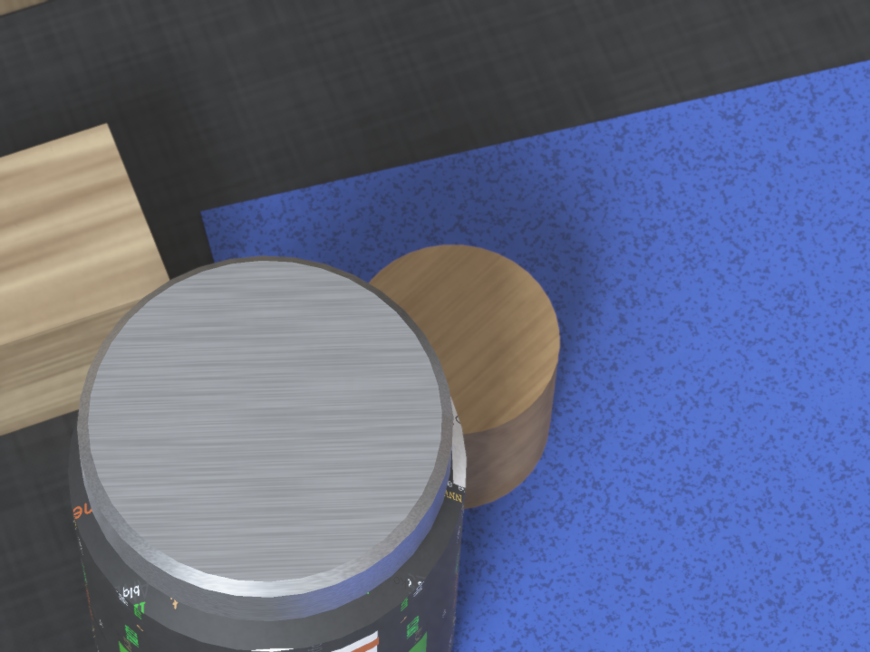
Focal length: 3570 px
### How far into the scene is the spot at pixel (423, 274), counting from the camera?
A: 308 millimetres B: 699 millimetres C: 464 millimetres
B

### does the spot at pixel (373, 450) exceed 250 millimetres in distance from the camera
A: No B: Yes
B

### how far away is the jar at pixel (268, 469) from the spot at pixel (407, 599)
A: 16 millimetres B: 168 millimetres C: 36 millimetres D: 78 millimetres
C

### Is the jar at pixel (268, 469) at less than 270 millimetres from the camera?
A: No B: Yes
A

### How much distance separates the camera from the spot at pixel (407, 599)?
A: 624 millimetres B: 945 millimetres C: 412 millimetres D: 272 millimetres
A

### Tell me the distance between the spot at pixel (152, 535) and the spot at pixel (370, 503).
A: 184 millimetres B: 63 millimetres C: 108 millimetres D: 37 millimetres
D

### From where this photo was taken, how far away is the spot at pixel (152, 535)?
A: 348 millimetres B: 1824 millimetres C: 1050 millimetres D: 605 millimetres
D

